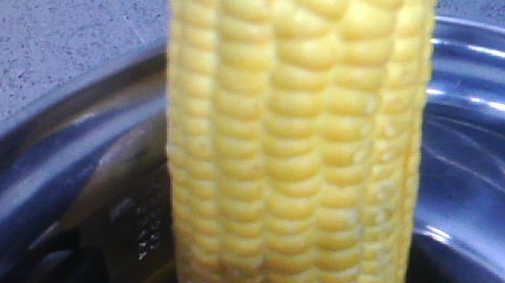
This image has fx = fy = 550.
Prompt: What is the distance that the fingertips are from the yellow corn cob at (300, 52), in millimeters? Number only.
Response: 62

